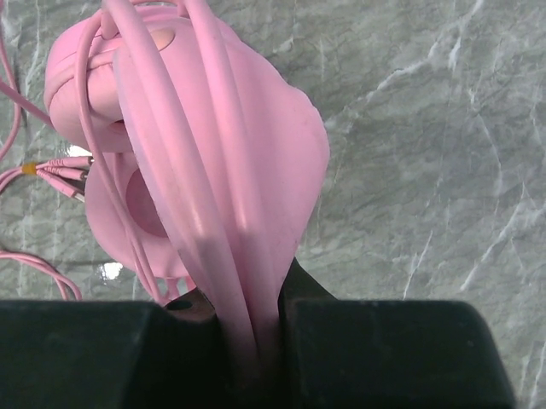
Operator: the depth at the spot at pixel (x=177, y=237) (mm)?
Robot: About 72 millimeters.
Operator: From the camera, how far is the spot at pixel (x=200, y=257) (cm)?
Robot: About 7.0 centimeters.
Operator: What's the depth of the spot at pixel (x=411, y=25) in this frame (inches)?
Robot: About 9.4 inches.
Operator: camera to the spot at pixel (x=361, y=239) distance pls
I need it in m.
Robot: About 0.273 meters.
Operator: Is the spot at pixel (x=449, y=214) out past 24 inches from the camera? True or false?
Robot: False.
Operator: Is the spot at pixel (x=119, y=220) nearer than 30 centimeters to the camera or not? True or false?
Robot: True.
